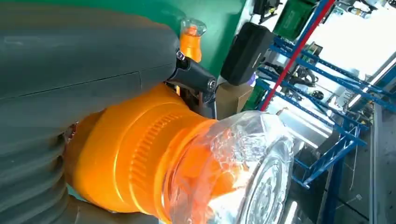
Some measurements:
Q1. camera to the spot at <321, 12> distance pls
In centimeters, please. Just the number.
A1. 191.8

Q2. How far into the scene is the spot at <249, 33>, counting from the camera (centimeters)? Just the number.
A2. 79.8

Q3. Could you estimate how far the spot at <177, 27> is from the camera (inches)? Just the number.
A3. 19.6

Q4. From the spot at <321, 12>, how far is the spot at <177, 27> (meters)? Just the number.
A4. 2.024

